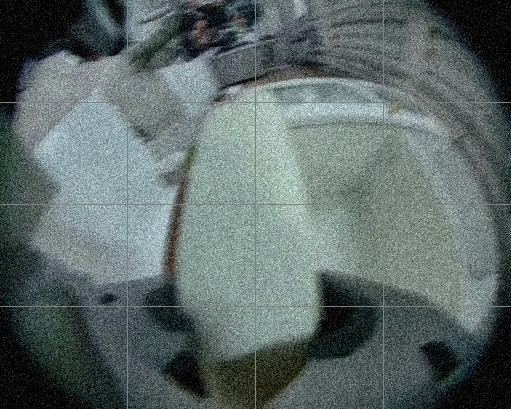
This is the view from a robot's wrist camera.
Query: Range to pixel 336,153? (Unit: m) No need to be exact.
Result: It's roughly 0.21 m from the lens.
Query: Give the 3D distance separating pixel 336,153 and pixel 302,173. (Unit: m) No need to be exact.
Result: 0.09 m or so.
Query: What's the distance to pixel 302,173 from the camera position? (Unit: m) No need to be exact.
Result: I'd say 0.26 m.
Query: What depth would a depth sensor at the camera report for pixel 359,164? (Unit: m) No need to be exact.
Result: The camera is 0.23 m from pixel 359,164.
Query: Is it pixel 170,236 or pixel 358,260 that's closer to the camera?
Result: Pixel 358,260 is the nearer one.
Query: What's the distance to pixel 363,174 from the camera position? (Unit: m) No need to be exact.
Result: Maybe 0.26 m.
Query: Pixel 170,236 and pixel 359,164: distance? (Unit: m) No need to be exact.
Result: Estimated: 0.74 m.
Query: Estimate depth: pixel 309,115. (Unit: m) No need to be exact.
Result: Maybe 0.15 m.
